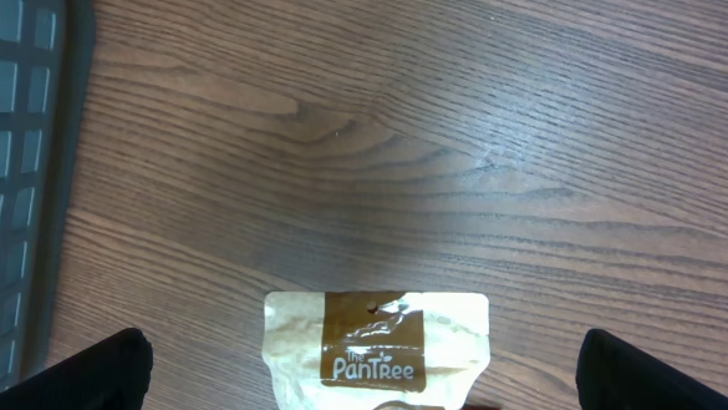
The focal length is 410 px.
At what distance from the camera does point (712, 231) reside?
10.22 inches

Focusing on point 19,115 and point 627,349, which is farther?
point 19,115

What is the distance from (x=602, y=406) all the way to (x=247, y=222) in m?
0.245

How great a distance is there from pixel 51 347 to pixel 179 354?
0.110 metres

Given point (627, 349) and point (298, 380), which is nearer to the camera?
point (627, 349)

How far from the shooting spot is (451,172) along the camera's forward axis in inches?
10.52

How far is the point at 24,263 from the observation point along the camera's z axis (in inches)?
10.09

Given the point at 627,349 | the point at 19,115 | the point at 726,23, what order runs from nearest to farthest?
1. the point at 627,349
2. the point at 19,115
3. the point at 726,23

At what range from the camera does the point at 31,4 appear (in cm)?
20.7

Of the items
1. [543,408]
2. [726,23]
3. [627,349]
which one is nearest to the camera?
[627,349]

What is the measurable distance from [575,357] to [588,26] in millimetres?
231

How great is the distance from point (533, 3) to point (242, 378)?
0.328 m

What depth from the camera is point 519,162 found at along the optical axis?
0.263 meters

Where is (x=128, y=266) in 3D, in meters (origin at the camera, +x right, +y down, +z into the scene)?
(-0.177, 0.046, 0.299)

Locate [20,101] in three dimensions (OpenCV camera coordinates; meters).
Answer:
(-0.188, -0.057, 0.217)

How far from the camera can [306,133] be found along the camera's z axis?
27.0 centimetres

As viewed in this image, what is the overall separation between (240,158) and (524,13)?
20.4cm

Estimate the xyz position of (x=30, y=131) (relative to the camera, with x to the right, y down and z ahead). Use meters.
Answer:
(-0.194, -0.043, 0.230)

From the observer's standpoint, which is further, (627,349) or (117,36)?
(117,36)

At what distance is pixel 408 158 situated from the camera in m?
0.268

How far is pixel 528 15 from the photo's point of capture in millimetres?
248

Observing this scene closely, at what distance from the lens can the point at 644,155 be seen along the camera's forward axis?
25.5 centimetres

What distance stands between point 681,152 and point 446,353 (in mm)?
196
